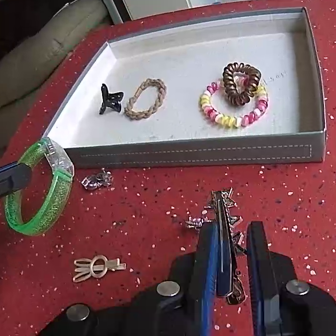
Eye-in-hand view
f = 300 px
Estimate the distance that separates the small silver charm at (97, 179) and the surface at (306, 127).
a. 0.203 metres
b. 0.387 metres
a
Estimate the distance that separates the gold ornament clip at (98, 267) and the surface at (185, 217).
a. 0.158 metres
b. 0.085 metres
b
Estimate the distance that separates the surface at (109, 38) and the surface at (5, 145).
a. 0.614 metres
b. 1.137 metres
c. 3.896 metres
d. 2.105 metres
b
Estimate the distance that separates the surface at (209, 176) and the surface at (129, 105).
a. 0.143 metres
b. 0.088 metres
c. 0.380 metres
d. 0.233 metres
a
Which is farther away in this picture, the small silver charm at (97, 179) or the gold ornament clip at (98, 267)?
a. the small silver charm
b. the gold ornament clip
a
